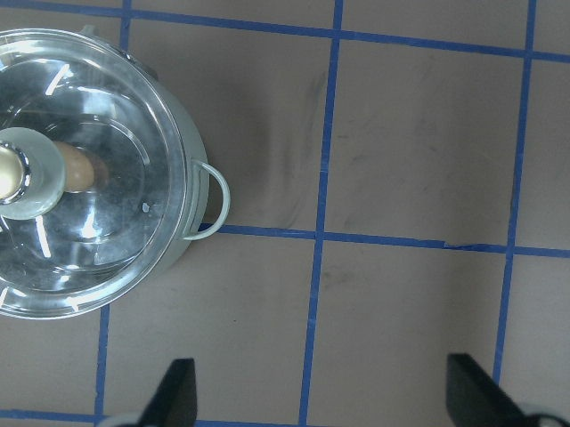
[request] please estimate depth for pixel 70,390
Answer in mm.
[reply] Depth: 484 mm.
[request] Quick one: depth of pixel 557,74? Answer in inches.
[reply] 19.7 in.
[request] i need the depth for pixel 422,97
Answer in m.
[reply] Close to 0.491 m.
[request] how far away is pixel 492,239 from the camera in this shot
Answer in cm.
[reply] Close to 50.5 cm.
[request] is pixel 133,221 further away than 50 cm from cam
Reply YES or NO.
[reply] NO
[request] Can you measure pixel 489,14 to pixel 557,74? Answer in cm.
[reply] 11.2 cm or so.
